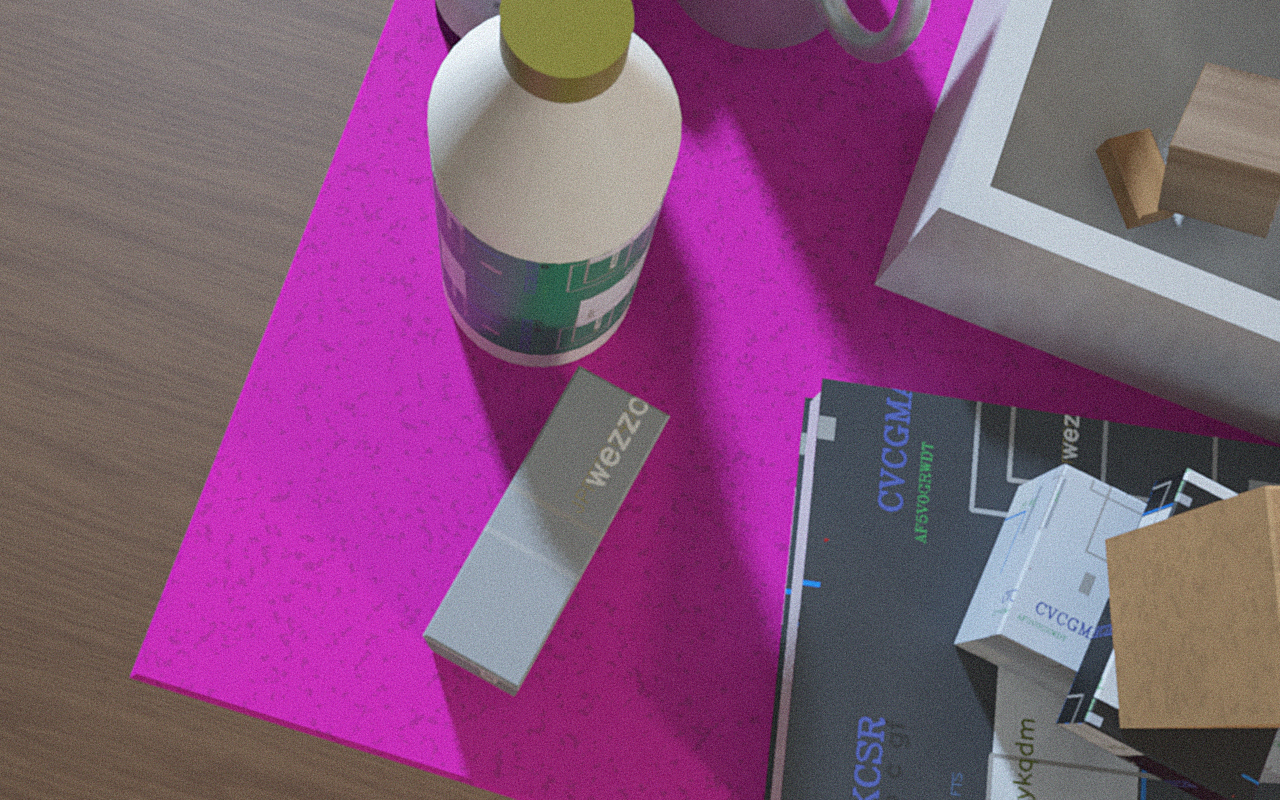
Q: How much is the distance from the block located at (1134, 176) to the bottle located at (549, 174) (mm)? Return JSON.
A: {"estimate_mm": 255}
Q: Before I pick it up, is the box located at (544, 531) wider than 60 millimeters? Return JSON.
A: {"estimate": false}
Q: The box located at (544, 531) — how long is it (mm)? Return JSON.
A: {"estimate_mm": 91}
